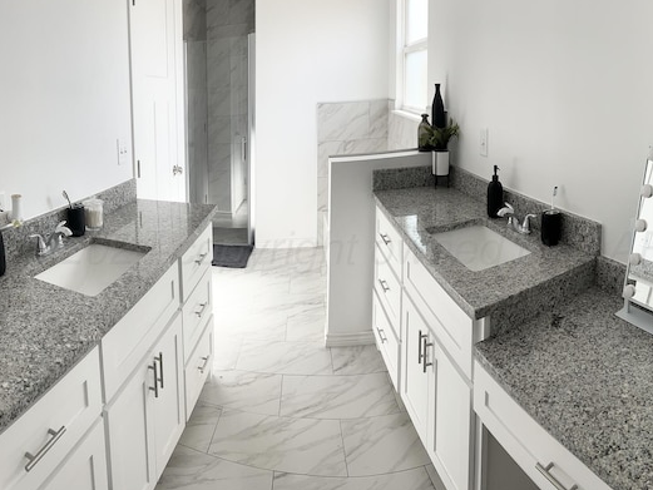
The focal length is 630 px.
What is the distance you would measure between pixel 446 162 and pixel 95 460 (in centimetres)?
223

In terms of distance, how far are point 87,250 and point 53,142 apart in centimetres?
40

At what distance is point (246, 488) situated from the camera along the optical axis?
2279 mm

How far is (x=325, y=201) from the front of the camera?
18.7 feet

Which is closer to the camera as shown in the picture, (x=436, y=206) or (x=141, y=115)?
(x=436, y=206)

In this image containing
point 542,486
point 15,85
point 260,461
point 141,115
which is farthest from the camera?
point 141,115

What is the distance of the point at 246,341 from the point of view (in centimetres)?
364

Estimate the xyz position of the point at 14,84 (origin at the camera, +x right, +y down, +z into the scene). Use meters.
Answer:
(-0.98, -0.51, 2.04)

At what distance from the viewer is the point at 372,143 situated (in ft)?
18.4

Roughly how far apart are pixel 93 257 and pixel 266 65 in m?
3.46

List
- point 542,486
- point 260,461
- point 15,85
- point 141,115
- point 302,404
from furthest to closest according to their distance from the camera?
1. point 141,115
2. point 302,404
3. point 260,461
4. point 15,85
5. point 542,486

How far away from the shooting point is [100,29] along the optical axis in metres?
2.75

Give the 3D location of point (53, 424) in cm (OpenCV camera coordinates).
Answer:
(-57, 37, 133)

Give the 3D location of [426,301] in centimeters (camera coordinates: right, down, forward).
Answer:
(34, 19, 217)

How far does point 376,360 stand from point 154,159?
177 centimetres

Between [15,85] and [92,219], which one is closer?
[15,85]

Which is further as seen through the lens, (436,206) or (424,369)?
(436,206)

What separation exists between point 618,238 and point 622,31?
22.6 inches

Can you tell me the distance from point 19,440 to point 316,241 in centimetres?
463

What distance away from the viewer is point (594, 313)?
165cm

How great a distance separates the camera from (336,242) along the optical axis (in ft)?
11.0

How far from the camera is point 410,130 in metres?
4.53

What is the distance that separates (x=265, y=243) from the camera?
18.9 ft
